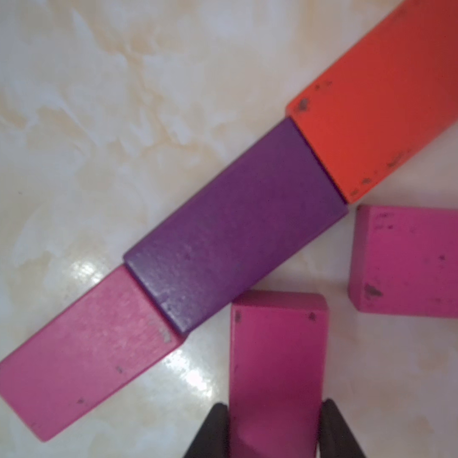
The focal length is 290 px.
(1) In the left-right direction, how far is the magenta block at column 445, row 263 from the fingers? (Unit: centimeters)
Solution: 4.9 cm right
(2) In the approach direction, what's the distance between the fingertips and the wooden block at column 445, row 50? (Unit: centimeters)
Solution: 2.0 cm
(3) How far is the wooden block at column 445, row 50 displaced sideways from the gripper fingers? (Unit: centimeters)
Solution: 4.2 cm right
